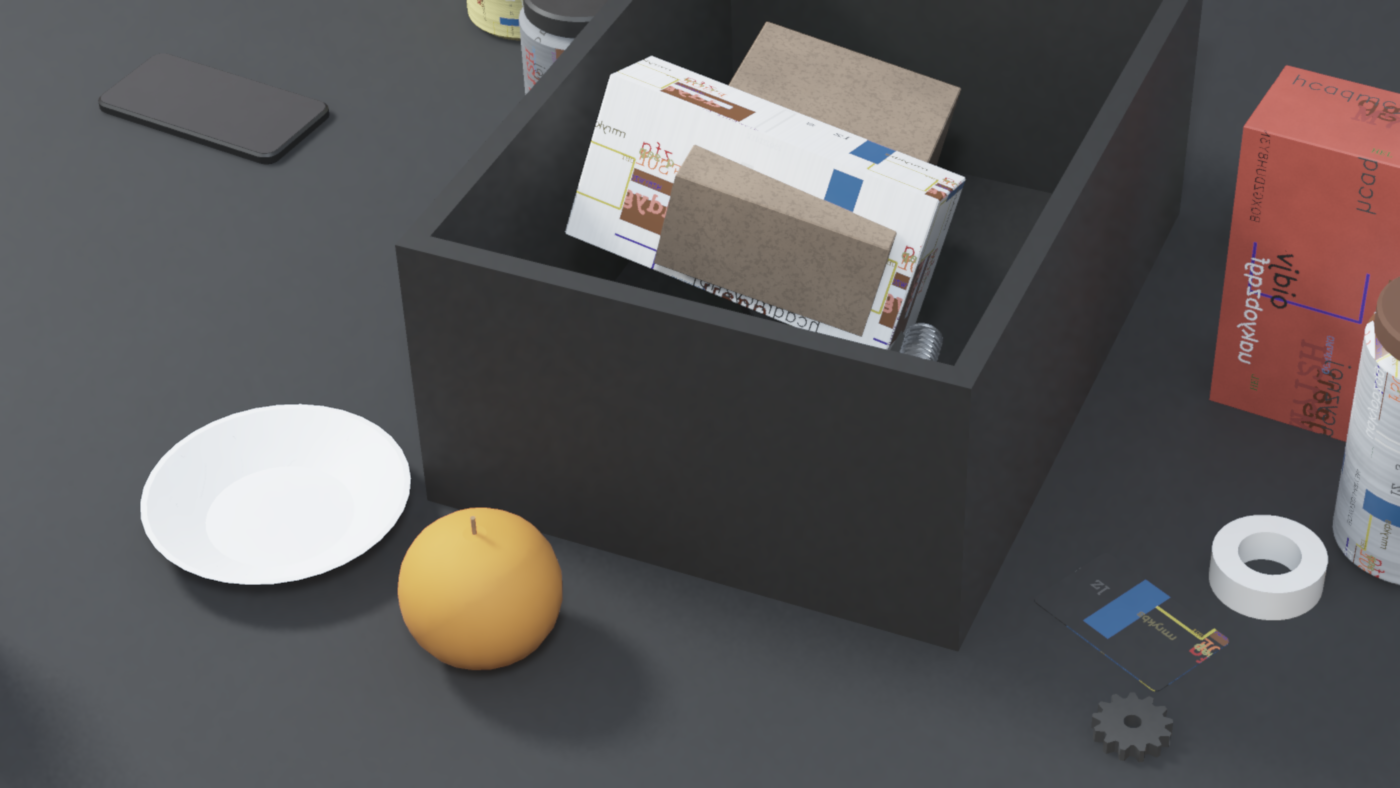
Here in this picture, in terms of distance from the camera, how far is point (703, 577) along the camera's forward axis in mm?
1354

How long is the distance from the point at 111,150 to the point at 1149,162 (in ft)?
2.162

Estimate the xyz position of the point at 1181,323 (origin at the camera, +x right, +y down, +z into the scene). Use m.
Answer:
(0.276, -0.040, 1.506)

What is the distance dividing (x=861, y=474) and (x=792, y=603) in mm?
106

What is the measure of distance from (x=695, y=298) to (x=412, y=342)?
244 mm

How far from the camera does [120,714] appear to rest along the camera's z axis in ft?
4.240

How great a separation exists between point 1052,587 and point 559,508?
257 mm

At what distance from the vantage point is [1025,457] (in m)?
1.346

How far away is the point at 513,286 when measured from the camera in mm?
1282

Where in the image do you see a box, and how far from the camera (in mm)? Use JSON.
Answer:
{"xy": [784, 222], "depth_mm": 1324}

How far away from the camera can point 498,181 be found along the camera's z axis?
1363 mm

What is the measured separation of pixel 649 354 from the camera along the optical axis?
1272mm

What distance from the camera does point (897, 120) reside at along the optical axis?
1410mm

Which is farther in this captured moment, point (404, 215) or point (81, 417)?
point (404, 215)

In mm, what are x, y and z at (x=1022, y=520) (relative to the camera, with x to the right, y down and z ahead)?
(169, 66, 1377)

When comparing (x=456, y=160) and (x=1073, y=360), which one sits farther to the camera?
(x=456, y=160)

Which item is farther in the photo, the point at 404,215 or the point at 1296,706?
the point at 404,215

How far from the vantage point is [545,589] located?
4.189 ft

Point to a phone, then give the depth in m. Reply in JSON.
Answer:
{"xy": [214, 108], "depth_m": 1.691}
